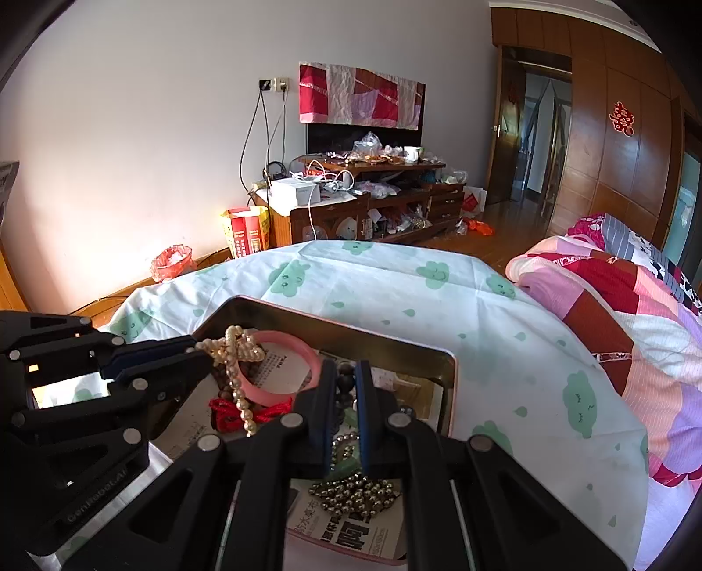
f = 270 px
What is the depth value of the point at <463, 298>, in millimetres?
290 millimetres

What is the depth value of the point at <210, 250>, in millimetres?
1411 millimetres

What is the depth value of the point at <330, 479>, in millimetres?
137 millimetres

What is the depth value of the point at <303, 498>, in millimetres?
135 millimetres

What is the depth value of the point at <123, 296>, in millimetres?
1186 millimetres

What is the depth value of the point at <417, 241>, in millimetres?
1717 millimetres

